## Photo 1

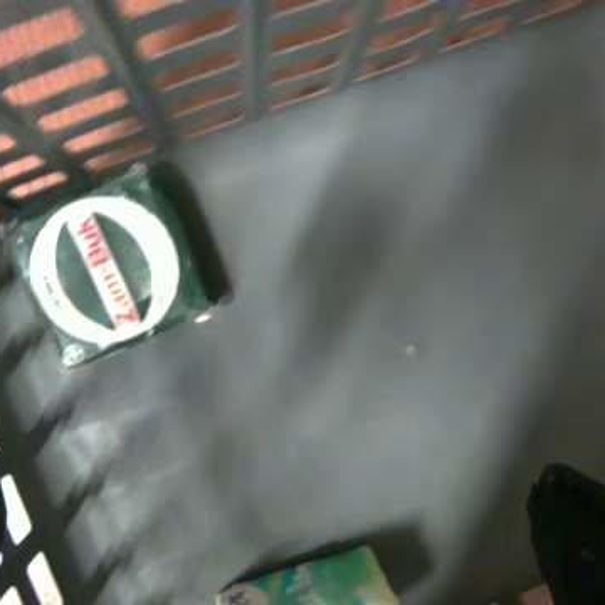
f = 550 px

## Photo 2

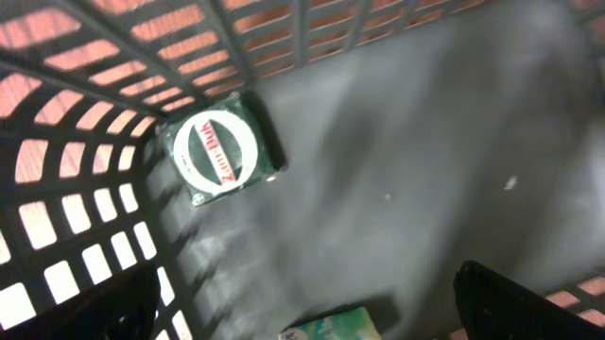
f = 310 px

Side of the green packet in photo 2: left.
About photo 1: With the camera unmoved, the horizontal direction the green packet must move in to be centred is right.
